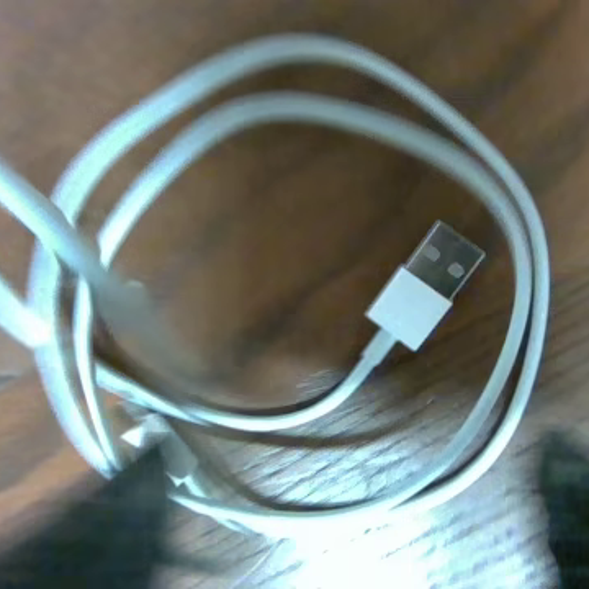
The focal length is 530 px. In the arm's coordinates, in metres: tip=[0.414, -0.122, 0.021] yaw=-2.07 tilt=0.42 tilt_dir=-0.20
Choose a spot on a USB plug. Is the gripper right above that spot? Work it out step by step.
USB plug: at (408, 310)
Spot straight below the gripper: (358, 442)
Error right in the image ≈ 0.012 m
Error up in the image ≈ 0.030 m
Image right, in the arm's axes = (cos(yaw), sin(yaw)) = (cos(-2.07), sin(-2.07)) = (-0.479, -0.878)
Image up, in the arm's axes = (-sin(yaw), cos(yaw)) = (0.878, -0.479)
Move = error right · image right + error up · image up = 0.012 · (-0.479, -0.878) + 0.030 · (0.878, -0.479) = (0.021, -0.025) m
New position = tip + move = (0.414, -0.122) + (0.021, -0.025) = (0.435, -0.147) m
Length of the move = √(0.021² + (-0.025)²) = 0.033 m
Lined up (within 0.02 m)? 0.033 ≥ 0.02, so no
